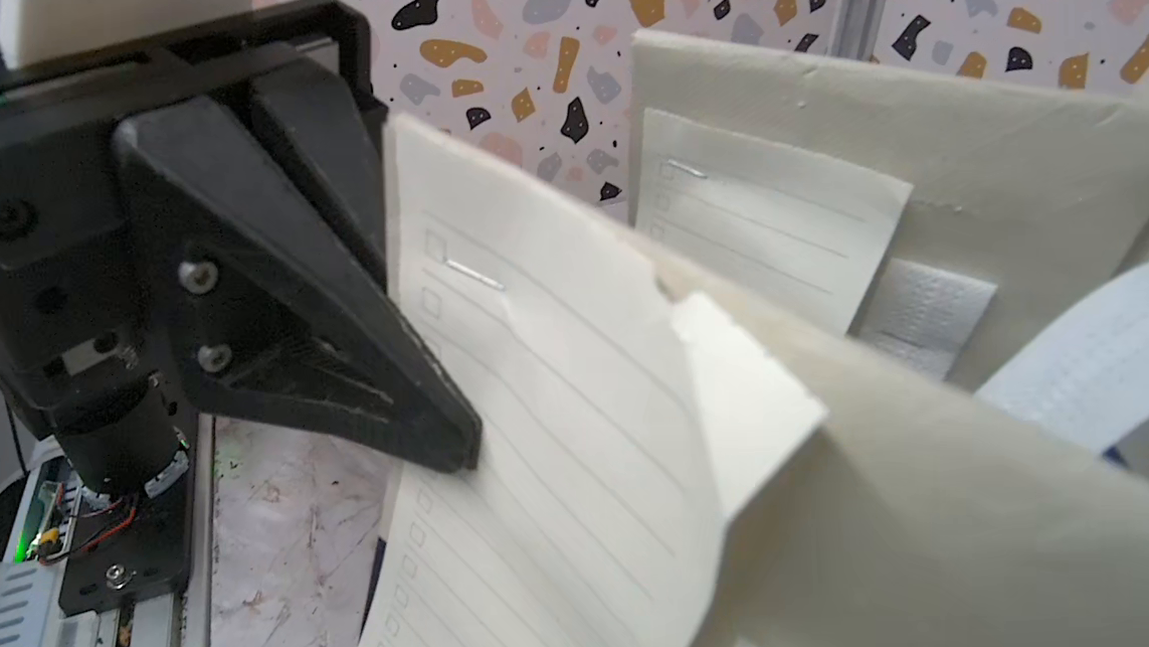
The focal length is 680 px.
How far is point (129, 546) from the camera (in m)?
0.407
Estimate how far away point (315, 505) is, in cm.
43.1
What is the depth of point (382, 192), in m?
0.138
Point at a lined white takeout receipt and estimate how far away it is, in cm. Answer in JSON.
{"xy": [781, 215], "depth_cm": 18.5}
